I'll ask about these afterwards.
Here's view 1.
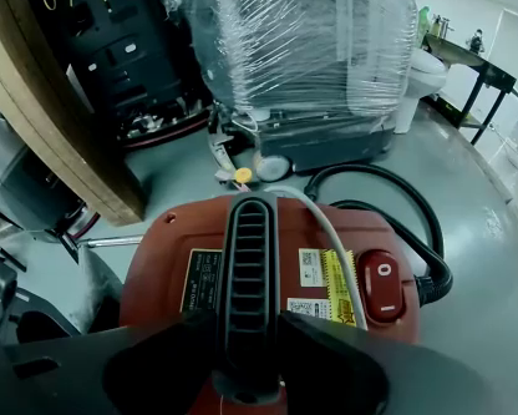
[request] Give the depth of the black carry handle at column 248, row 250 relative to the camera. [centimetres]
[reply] 10.4
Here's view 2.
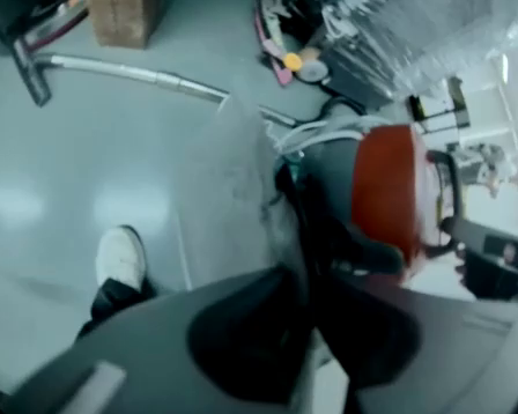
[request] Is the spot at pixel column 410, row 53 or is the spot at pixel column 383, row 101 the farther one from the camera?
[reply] spot at pixel column 383, row 101
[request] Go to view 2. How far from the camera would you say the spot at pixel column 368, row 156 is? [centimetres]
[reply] 14.7
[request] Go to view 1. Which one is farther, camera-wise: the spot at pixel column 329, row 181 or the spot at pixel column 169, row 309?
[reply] spot at pixel column 329, row 181
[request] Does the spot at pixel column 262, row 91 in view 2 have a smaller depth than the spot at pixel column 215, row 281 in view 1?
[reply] no
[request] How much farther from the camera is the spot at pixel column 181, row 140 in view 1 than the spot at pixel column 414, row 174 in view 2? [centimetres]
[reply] 88.3
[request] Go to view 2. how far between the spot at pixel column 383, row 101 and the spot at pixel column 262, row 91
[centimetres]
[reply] 61.2
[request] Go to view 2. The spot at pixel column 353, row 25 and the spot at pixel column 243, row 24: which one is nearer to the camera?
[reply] spot at pixel column 353, row 25
